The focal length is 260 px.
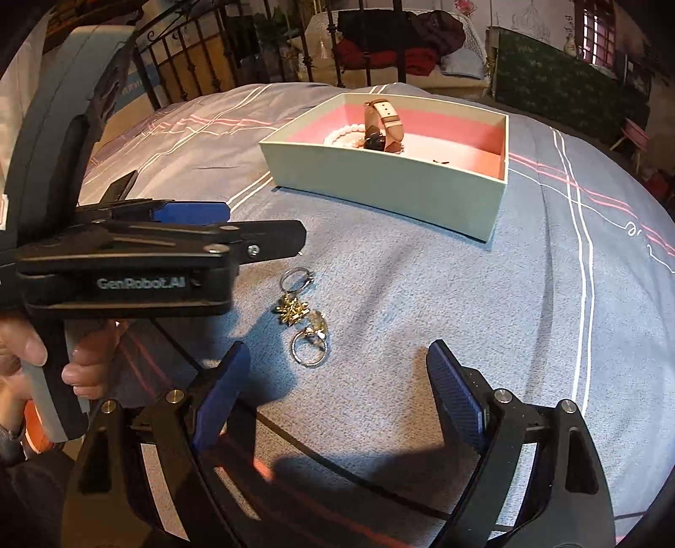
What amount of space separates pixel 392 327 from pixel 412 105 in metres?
0.245

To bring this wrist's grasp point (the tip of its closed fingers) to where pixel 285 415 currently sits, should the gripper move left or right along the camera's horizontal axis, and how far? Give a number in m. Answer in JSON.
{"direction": "left", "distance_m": 0.026}

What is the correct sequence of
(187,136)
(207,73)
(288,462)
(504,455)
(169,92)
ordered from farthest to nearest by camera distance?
1. (169,92)
2. (207,73)
3. (187,136)
4. (288,462)
5. (504,455)

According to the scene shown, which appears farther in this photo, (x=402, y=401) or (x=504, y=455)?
(x=402, y=401)

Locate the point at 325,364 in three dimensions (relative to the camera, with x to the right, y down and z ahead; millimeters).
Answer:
(-5, 46, 125)

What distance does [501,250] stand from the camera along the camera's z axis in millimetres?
154

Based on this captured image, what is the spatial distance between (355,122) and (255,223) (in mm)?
260

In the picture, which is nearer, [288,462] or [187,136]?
[288,462]

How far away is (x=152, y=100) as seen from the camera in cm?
91.5

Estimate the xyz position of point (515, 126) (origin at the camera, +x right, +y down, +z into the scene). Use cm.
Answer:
(26.7, -21.7, 27.2)

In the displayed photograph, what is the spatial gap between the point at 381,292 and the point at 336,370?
2.02 inches

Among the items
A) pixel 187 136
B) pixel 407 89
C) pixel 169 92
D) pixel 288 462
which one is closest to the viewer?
pixel 288 462

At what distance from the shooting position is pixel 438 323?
131 millimetres

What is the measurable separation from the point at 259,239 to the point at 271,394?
76mm

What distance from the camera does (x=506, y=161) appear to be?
5.17 inches

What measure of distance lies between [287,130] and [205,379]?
0.229 metres

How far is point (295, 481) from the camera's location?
0.088 m

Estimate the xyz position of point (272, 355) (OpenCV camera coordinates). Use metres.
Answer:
(-0.034, 0.044, 0.131)

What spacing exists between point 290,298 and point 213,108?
1.847 ft

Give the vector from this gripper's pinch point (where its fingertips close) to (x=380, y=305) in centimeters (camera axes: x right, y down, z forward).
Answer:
(2.3, -1.8, 1.3)

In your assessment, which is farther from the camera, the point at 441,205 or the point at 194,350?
the point at 441,205

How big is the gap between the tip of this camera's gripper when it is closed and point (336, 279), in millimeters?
42

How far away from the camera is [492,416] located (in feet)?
0.205

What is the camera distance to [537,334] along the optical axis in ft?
0.377

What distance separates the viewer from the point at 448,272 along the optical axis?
149 mm

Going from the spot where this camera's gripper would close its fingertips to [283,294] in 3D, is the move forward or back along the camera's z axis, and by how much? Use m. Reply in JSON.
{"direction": "forward", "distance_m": 0.023}

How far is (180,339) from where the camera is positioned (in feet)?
0.453
